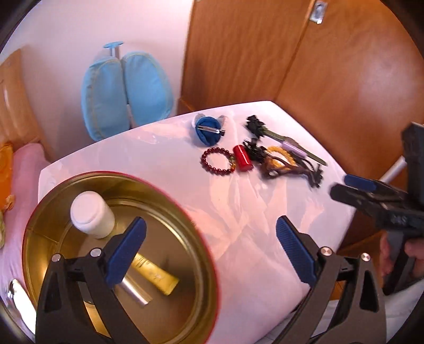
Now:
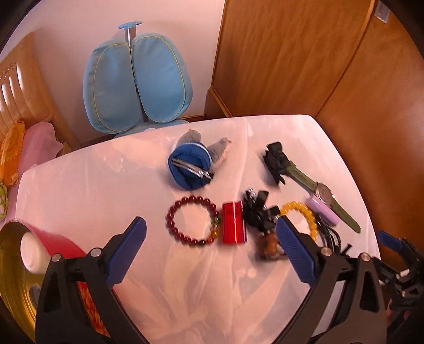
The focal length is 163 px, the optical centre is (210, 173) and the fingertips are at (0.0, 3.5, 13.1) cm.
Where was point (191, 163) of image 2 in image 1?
[210, 126]
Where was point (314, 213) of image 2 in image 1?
[288, 151]
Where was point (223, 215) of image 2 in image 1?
[235, 154]
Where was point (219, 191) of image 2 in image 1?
[227, 144]
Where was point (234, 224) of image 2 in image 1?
[244, 156]
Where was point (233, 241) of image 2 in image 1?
[247, 165]
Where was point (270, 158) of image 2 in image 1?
[251, 124]
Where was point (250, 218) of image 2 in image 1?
[250, 155]
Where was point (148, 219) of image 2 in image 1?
[189, 165]
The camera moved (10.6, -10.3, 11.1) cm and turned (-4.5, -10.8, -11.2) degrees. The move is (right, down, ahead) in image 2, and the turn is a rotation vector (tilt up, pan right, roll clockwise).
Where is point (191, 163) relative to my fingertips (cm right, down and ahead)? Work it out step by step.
Same point in image 1: (210, 126)
Lens distortion: small
Corrected for the turn = (210, 126) rotated by (4.5, 10.8, 11.2) degrees = (252, 115)
Disparity in x = 252 - 191 = 61 px
Pixels from centre = 252 - 210 = 42 px
Depth = (focal length * move right - pixels from centre * move ahead) / disparity = (163 * 10.6 - 42 * 11.1) / 61 = (1727.8 - 466.2) / 61 = 1261.6 / 61 = 20.7 cm
Right of the camera = (x - centre x) * depth / focal length = (191 - 210) * 20.7 / 163 = -2.4 cm
Down from the camera = (y - centre y) * depth / focal length = (163 - 173) * 20.7 / 163 = -1.3 cm
From the fingertips = (right, down, depth) - fingertips = (-2.4, -1.3, 20.7) - (0.0, 3.5, 13.1) = (-2.4, -4.8, 7.6) cm
Would closing now pinch that exact spot? no
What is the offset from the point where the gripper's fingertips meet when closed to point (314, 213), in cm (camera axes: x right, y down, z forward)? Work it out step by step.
Same point in image 1: (288, 151)
Lens distortion: too large to triangulate
Depth ~ 22.3 cm
Right of the camera ~ 17.2 cm
Down from the camera ~ 6.7 cm
From the fingertips = (right, down, depth) - fingertips = (17.2, 6.7, 22.3) - (0.0, 3.5, 13.1) = (17.2, 3.2, 9.2) cm
Would closing now pinch that exact spot? no
